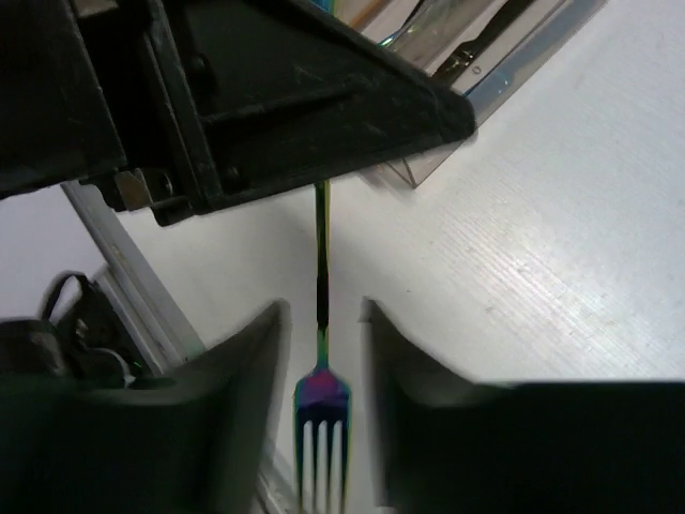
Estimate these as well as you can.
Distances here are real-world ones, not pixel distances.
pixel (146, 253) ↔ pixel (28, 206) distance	0.191 m
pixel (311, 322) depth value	0.359 m
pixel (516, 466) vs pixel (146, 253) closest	Pixel (516, 466)
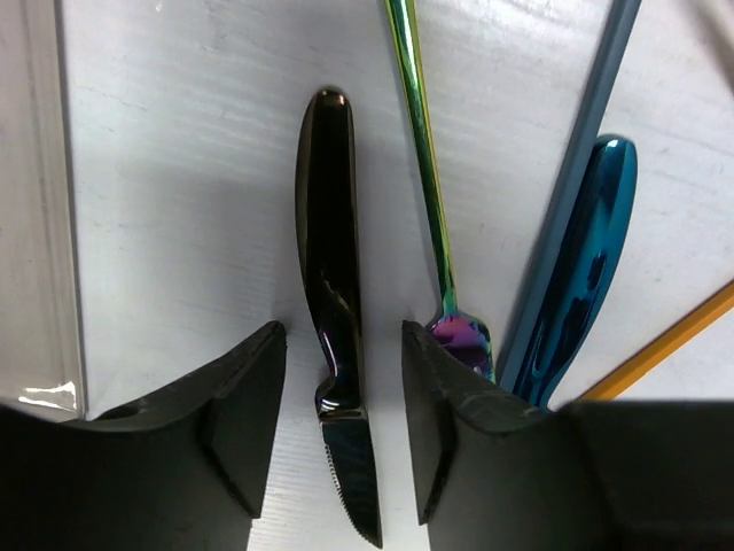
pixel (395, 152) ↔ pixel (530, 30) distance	0.040 m
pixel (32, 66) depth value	0.104 m
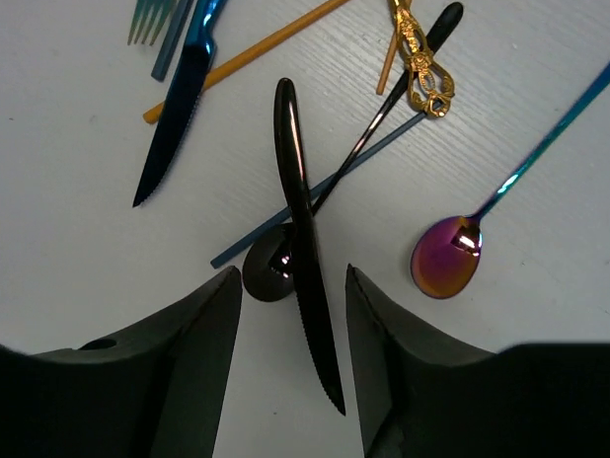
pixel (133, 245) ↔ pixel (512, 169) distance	0.257 m
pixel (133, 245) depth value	0.278 m
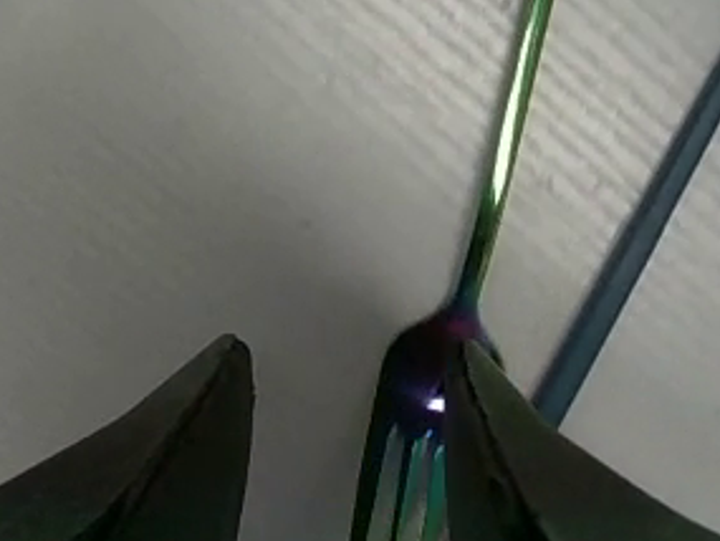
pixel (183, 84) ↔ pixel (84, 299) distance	0.044 m
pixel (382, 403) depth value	0.188 m
